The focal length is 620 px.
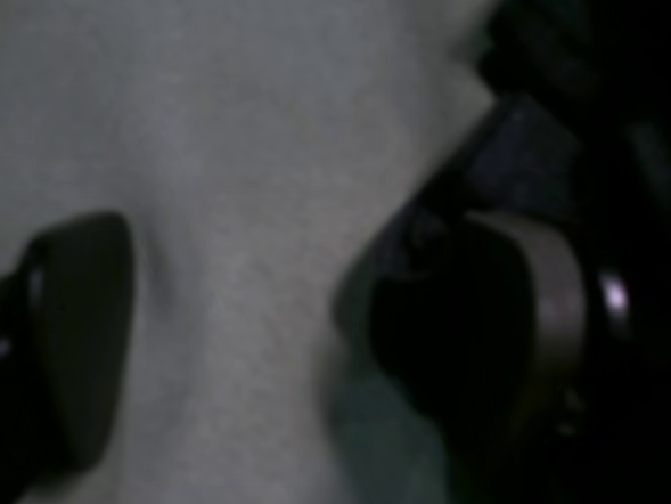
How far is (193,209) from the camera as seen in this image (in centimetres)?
12.0

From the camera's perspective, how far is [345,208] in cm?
12.1

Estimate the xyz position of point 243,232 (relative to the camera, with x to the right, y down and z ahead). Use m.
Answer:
(-0.018, -0.004, 0.119)

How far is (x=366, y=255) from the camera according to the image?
119 millimetres

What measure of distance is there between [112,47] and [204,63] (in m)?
0.019

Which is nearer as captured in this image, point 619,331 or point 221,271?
point 619,331

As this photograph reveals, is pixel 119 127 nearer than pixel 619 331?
No

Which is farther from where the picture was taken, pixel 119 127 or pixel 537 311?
pixel 119 127

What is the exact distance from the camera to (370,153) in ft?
0.408

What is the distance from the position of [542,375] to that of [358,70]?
0.077 meters

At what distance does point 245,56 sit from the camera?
0.127 meters

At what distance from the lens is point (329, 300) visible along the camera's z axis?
11.7 centimetres

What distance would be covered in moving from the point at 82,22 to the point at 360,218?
0.069m

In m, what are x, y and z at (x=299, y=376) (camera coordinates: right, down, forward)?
(-0.007, 0.023, 0.114)

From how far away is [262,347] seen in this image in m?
0.114

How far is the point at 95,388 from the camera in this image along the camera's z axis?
0.088 meters

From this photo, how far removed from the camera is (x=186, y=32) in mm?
127

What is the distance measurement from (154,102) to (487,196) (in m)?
0.067

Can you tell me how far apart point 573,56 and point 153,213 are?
0.276 feet

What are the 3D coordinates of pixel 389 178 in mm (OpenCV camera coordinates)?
(10, -14, 123)
